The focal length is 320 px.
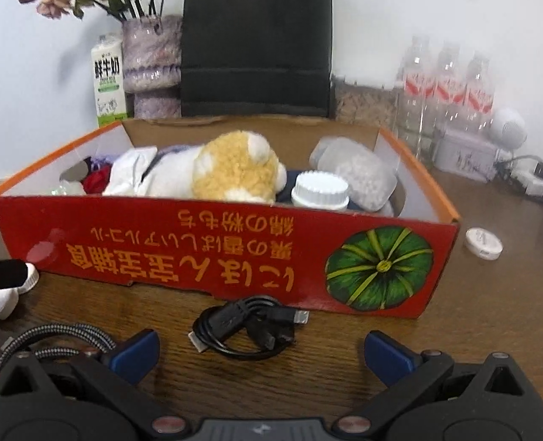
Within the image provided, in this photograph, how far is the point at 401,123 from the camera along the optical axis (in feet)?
1.493

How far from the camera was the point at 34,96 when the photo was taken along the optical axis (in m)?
0.702

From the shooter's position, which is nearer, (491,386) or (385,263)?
(491,386)

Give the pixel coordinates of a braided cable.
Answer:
(51, 337)

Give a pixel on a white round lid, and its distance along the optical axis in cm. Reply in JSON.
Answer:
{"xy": [483, 243], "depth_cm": 24.6}

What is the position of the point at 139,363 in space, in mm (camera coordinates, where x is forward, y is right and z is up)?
(100, -49, -52)

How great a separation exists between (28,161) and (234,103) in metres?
0.829

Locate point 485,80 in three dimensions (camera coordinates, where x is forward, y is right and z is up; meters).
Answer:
(0.436, 0.387, 0.270)

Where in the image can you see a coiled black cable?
(250, 327)

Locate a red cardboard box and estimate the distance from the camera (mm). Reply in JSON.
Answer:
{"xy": [220, 249], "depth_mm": 165}

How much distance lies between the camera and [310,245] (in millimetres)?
156

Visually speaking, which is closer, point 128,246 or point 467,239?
point 128,246

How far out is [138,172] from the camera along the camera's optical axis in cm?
24.6

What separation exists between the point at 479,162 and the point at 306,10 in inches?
14.09

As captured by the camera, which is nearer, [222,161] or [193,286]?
[193,286]

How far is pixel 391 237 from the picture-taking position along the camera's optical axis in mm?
148

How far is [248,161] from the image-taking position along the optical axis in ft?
0.665

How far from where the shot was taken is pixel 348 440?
0.048m

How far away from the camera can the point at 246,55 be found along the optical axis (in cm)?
46.5

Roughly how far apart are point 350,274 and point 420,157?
14.33 inches

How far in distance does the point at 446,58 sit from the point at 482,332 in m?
0.500
